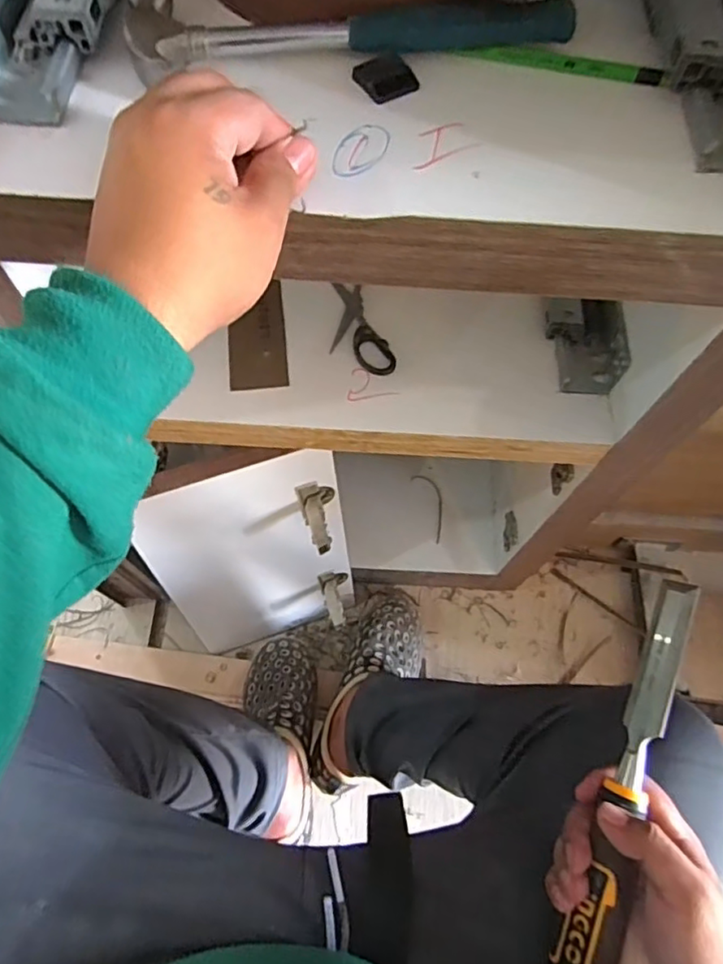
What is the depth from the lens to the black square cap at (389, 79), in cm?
33.3
